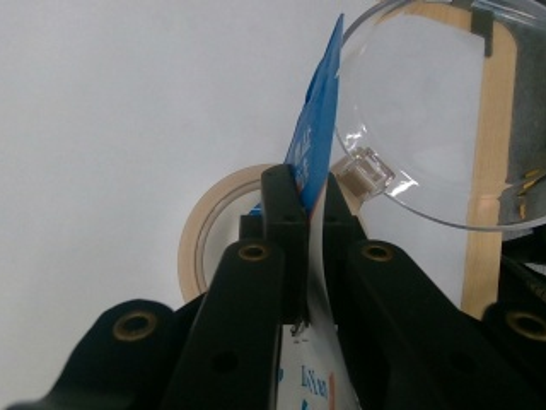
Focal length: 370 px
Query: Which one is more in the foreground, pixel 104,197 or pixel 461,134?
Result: Pixel 104,197.
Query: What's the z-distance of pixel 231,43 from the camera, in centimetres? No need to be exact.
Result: ~26 cm.
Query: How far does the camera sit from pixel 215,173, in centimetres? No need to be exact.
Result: ~24 cm.
